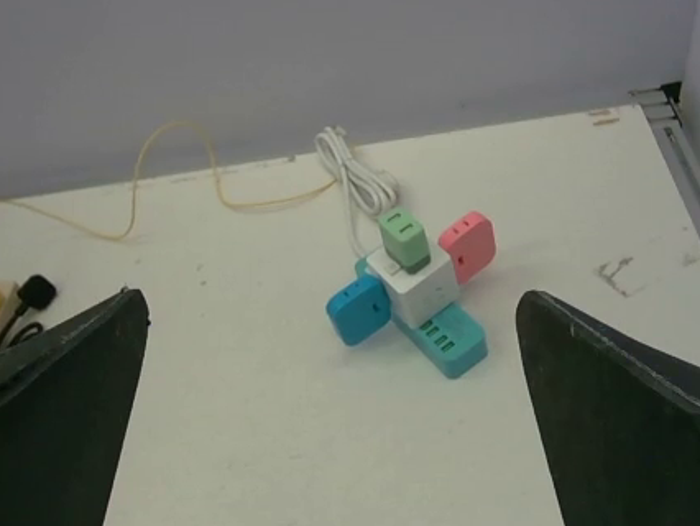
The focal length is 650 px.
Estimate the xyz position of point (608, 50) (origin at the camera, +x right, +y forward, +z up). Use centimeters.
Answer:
(31.3, 77.2, 25.8)

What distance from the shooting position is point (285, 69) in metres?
0.806

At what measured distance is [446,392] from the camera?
596 millimetres

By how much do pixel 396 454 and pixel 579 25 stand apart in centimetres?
53.1

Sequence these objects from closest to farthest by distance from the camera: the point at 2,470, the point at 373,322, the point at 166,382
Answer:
1. the point at 2,470
2. the point at 373,322
3. the point at 166,382

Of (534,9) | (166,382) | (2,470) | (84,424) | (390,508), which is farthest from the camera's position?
(534,9)

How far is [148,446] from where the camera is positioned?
627 mm

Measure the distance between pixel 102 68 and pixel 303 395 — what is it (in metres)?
0.502

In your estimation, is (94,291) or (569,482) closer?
(569,482)

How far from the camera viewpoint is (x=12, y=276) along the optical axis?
0.836 m

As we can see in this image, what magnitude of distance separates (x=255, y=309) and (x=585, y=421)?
61.4 cm

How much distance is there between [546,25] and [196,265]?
50.4 cm

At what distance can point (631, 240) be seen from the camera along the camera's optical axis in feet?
2.156

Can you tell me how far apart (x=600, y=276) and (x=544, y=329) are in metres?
0.547

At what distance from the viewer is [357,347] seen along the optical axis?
2.128 feet

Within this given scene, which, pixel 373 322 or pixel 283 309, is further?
pixel 283 309

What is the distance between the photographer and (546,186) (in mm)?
730

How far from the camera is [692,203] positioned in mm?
681

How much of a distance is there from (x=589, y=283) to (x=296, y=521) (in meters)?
0.351

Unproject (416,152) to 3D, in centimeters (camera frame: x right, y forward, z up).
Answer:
(8.4, 81.8, 14.1)

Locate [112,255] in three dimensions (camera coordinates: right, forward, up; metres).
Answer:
(-0.304, 0.819, 0.010)

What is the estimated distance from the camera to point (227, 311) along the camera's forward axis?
716 millimetres

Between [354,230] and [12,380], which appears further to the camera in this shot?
[354,230]
